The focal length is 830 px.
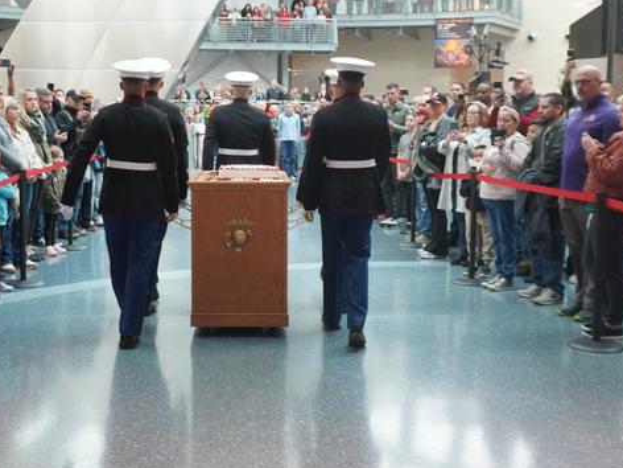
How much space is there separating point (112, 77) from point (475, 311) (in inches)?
326

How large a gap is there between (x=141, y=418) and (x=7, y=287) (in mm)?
3008

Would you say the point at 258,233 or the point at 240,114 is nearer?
the point at 258,233

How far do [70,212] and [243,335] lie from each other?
364cm

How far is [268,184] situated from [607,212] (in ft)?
6.53

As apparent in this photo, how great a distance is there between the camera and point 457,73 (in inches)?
1224

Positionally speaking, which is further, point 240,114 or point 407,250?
point 407,250

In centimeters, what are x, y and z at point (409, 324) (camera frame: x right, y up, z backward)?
(63, -58, -550)

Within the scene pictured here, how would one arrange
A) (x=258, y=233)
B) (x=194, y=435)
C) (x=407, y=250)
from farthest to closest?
(x=407, y=250), (x=258, y=233), (x=194, y=435)

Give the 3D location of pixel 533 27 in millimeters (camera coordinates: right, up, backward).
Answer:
(7896, 7378, -29761)

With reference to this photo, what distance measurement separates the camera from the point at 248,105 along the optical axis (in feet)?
21.9

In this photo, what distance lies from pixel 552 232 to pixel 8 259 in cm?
447

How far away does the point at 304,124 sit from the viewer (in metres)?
19.9

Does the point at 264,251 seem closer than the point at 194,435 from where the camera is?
No

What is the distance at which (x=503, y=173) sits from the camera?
6.58 m

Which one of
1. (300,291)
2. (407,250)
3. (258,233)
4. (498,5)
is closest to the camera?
(258,233)

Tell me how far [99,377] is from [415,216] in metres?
5.18

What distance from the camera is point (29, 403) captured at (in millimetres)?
3843

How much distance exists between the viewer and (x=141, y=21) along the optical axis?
12268 millimetres

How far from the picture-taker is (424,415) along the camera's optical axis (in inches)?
151

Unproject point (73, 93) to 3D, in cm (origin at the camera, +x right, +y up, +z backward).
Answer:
(-283, 167, -957)

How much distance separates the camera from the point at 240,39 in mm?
26512

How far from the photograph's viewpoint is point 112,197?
4.83 metres
